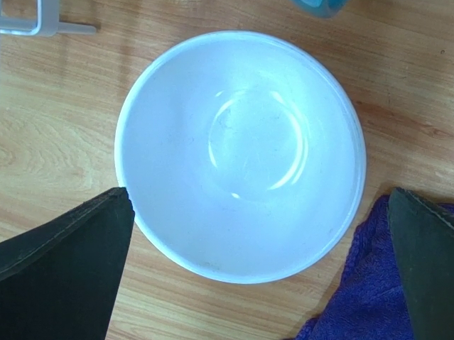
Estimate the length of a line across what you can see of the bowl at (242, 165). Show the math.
True span ~ 11.6 cm
Edge pixels: (190, 39), (292, 274)
Span in pixels = sqrt((292 - 190)**2 + (274 - 39)**2) = 256 px
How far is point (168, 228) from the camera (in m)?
0.230
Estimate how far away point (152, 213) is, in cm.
22.8
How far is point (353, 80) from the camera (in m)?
0.246
